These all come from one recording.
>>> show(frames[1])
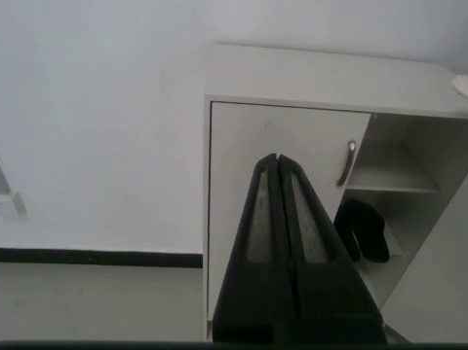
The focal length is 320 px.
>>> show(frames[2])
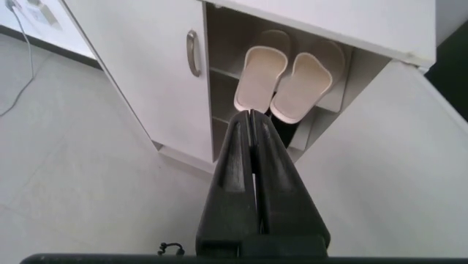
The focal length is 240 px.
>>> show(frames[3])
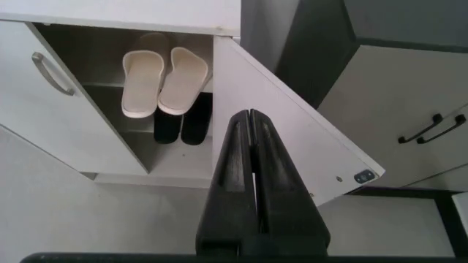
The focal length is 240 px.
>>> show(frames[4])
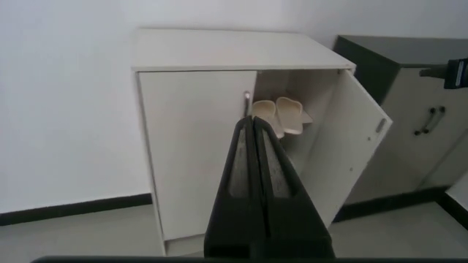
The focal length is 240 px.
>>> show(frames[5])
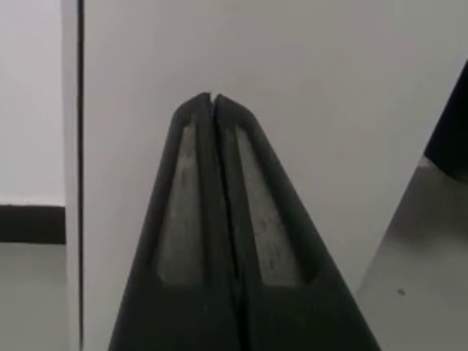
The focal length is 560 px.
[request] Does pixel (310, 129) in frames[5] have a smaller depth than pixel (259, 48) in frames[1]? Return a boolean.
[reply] True
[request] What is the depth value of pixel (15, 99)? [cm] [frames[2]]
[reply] 110.7 centimeters.
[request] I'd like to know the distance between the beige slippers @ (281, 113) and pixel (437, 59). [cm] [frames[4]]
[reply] 45.2 centimeters.
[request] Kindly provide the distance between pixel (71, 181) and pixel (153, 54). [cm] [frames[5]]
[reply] 10.3 centimeters.
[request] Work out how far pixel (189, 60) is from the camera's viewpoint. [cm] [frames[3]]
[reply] 57.0 centimeters.
